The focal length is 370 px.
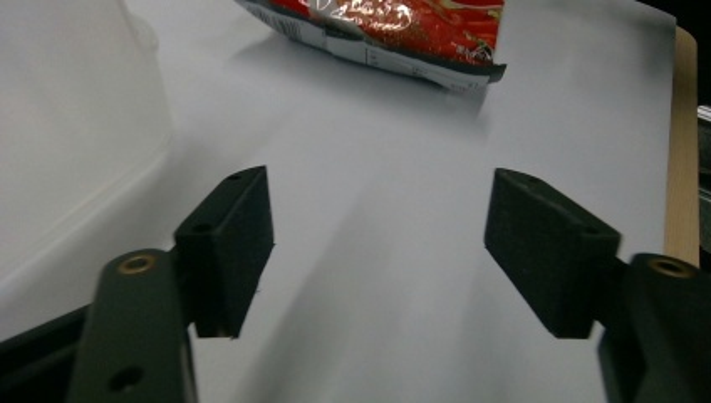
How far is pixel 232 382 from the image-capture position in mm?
123

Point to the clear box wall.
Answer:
(76, 126)

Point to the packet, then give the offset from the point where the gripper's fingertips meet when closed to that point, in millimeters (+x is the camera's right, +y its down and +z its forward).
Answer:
[378,29], offset (2, -94, 82)

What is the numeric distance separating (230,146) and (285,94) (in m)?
0.047

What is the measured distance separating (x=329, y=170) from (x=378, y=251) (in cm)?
4.8

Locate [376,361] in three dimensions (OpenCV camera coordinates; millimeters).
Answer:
(8, 58, 133)

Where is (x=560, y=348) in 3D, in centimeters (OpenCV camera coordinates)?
(8.2, 5.9, 14.4)

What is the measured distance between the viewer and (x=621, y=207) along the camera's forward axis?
0.190 meters

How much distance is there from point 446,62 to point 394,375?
5.94 inches

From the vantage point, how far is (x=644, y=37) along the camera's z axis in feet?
0.957

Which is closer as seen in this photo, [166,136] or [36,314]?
[36,314]

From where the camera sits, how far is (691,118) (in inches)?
9.93

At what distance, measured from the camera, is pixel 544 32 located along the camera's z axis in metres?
0.277

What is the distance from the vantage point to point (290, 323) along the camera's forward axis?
13.7 cm

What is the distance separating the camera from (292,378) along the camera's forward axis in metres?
0.126

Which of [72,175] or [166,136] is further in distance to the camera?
[166,136]

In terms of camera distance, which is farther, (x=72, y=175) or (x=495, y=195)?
(x=72, y=175)

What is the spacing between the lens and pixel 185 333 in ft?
0.192

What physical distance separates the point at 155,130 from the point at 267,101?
6.0 centimetres
